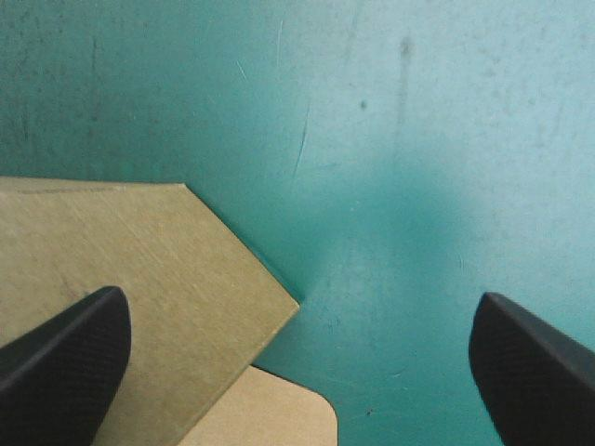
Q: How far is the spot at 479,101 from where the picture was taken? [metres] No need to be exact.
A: 0.24 metres
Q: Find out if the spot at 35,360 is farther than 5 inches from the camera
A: Nope
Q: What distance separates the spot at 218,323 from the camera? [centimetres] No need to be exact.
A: 19 centimetres
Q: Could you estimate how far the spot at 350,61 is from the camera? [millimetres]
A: 256 millimetres
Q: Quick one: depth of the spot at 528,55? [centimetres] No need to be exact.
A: 24 centimetres
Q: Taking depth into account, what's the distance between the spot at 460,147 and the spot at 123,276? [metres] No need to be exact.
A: 0.18 metres
